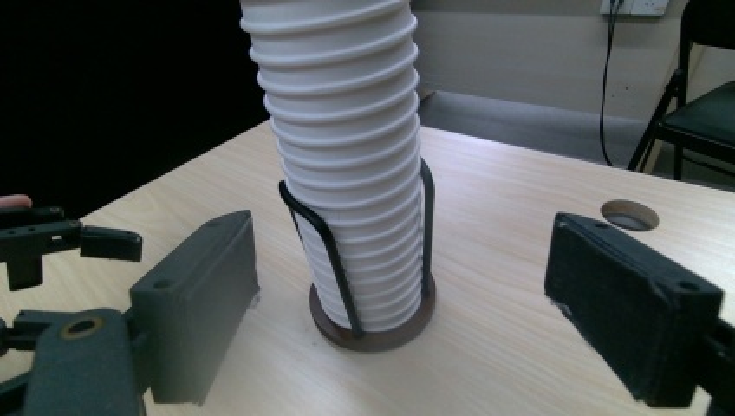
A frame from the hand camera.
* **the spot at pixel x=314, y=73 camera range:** 17.0 centimetres.
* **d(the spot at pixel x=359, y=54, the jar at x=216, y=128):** No jar in this image.
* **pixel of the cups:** x=347, y=148
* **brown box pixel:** Not in frame.
